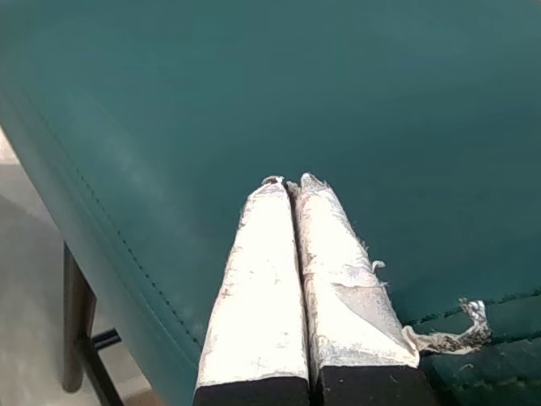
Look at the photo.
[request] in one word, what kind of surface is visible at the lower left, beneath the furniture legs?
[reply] floor
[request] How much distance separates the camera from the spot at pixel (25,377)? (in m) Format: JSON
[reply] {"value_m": 0.785}
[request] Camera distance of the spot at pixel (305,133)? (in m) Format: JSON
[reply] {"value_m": 0.240}
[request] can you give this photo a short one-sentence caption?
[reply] a gripper with worn white-taped fingers hovers over a stitched teal seat.
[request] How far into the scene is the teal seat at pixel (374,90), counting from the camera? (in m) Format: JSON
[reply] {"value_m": 0.274}
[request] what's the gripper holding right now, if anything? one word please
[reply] nothing
